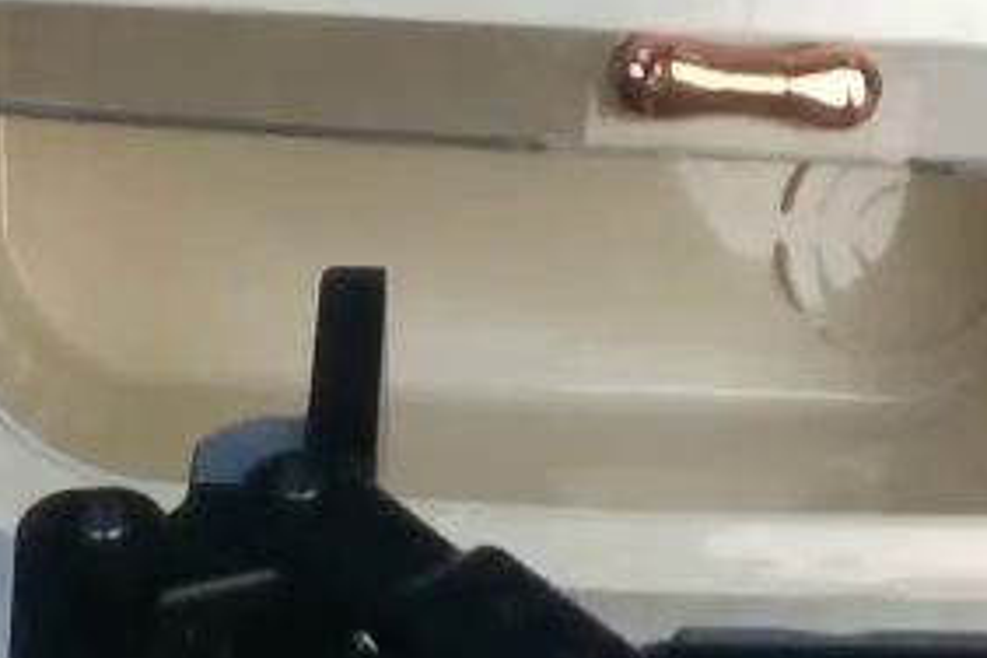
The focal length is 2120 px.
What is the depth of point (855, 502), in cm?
52.9
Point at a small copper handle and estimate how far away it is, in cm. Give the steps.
Position in the image: (820, 85)
Opposite edges: (610, 76), (879, 88)
Size in the image = √((879 - 610)² + (88 - 76)²) = 269 px
Actual size ≈ 4.4 cm
Depth = focal length · actual size / size in the image = 2120 · 4.4 / 269 = 34.7 cm
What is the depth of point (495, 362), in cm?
62.2
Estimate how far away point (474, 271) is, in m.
0.616
